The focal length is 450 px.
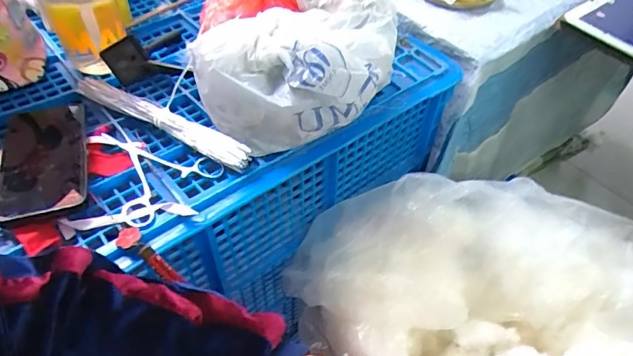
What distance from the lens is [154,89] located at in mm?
607

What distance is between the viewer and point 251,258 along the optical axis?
21.84 inches

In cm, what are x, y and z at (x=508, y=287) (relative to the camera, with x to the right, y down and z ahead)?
(27.0, 15.3, 61.4)

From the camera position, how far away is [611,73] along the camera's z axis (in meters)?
1.041

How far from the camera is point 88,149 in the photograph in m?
0.490

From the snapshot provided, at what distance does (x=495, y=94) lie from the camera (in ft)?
2.259

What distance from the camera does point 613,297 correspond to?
0.586 m

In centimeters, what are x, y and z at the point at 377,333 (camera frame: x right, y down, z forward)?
(7.5, 19.4, 54.7)

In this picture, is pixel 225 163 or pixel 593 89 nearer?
pixel 225 163

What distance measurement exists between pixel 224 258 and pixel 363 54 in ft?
0.924

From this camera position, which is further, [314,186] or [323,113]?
[314,186]

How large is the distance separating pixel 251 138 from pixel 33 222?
21.7 centimetres

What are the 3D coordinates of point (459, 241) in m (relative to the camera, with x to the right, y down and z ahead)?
(0.199, 0.088, 0.613)

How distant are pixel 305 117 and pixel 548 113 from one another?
72.4cm

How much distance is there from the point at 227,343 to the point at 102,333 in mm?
83

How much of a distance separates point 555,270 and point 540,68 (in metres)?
0.371

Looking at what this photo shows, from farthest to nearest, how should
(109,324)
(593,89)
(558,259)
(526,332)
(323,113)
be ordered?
1. (593,89)
2. (526,332)
3. (558,259)
4. (323,113)
5. (109,324)

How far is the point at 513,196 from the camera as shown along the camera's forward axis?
0.568m

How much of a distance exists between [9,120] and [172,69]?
0.200 m

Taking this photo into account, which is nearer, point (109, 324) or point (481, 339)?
point (109, 324)

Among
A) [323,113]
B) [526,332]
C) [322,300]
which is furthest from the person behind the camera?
[526,332]

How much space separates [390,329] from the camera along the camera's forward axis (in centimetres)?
55.9

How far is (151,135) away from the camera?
523 mm
